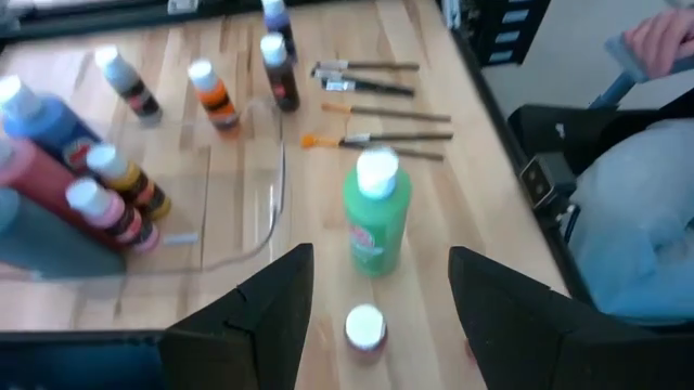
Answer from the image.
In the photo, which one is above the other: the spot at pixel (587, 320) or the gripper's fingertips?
the gripper's fingertips
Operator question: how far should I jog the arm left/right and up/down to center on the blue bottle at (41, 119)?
left 272 mm, then up 18 mm
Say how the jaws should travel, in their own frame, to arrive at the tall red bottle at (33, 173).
left 265 mm, then down 21 mm, then forward 171 mm
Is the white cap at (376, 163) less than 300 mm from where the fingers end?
yes
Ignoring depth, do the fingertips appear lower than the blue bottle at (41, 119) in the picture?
yes
